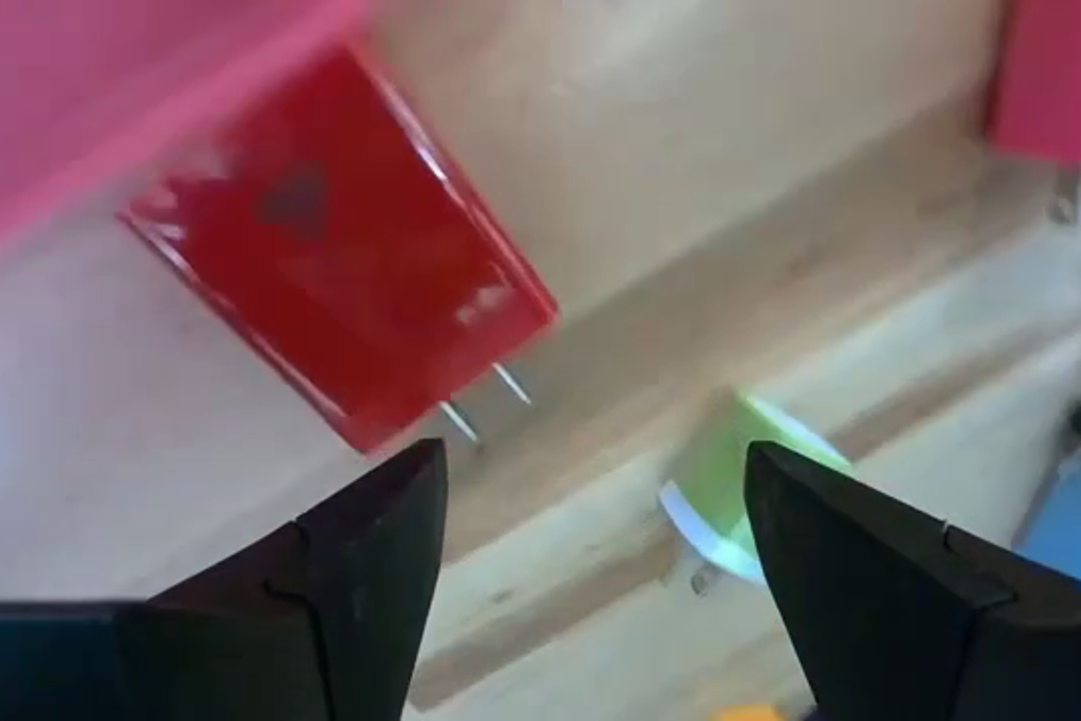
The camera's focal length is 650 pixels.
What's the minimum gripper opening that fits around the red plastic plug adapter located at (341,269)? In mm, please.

54 millimetres.

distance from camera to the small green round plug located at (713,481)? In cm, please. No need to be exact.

15 centimetres.

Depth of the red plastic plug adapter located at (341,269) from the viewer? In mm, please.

102 millimetres.

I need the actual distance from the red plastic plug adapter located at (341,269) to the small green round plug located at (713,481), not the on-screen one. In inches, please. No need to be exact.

4 inches.

